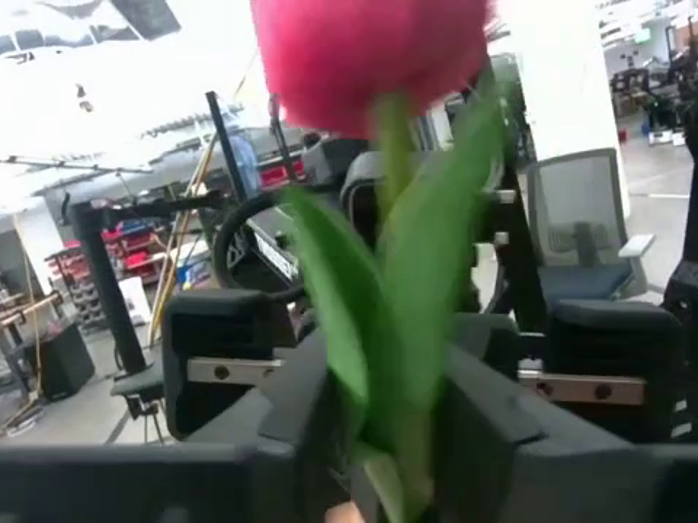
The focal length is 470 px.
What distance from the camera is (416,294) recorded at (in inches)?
3.14

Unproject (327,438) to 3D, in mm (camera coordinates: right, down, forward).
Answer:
(-4, 29, 76)

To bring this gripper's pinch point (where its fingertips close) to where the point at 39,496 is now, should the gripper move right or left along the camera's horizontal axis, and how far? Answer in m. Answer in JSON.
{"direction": "left", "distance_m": 0.029}

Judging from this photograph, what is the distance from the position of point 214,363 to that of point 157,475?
6.00 inches

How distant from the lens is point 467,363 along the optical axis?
85 millimetres

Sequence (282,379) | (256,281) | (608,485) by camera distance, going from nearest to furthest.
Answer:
(608,485)
(282,379)
(256,281)

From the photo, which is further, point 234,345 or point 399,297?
point 234,345

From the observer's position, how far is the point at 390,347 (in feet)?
0.27

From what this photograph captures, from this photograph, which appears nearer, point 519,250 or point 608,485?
point 608,485

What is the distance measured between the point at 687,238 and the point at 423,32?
758 millimetres

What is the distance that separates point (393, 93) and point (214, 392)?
0.14 metres

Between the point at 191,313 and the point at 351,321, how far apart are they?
11.7 cm

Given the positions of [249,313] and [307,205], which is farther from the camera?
[249,313]

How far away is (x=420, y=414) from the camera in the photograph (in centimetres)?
8.3

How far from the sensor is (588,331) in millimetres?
168

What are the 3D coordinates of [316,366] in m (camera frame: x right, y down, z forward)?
(-0.006, 0.019, 0.083)

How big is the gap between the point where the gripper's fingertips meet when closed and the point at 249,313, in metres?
0.08

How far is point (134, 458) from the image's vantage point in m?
0.03

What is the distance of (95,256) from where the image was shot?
3.177ft

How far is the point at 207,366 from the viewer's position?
18.0cm

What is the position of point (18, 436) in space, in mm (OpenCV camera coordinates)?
(-2653, 1405, 3621)

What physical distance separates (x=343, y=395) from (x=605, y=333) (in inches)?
4.87

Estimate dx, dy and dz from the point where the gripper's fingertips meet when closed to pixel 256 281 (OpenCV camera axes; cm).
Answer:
(-10.9, 0.2, 41.0)

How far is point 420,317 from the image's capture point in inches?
3.16

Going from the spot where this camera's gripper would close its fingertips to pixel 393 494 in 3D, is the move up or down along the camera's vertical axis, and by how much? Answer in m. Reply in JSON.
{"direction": "down", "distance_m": 0.023}

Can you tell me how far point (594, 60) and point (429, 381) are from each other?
386.6 cm

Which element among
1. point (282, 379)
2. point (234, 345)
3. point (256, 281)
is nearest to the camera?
point (282, 379)
